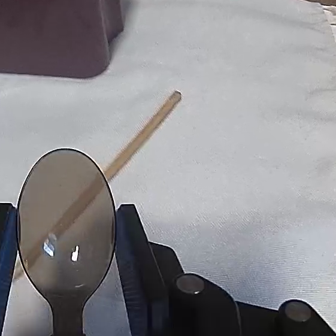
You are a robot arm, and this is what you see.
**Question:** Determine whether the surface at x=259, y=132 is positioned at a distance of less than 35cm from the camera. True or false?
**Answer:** True

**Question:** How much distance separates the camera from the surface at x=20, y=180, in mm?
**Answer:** 207mm

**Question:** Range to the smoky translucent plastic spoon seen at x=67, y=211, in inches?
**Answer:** 4.9in

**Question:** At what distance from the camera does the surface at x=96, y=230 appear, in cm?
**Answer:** 12.4cm

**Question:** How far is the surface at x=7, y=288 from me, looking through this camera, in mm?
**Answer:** 89mm

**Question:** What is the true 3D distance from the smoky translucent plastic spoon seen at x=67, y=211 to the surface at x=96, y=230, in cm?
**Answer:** 1.2cm

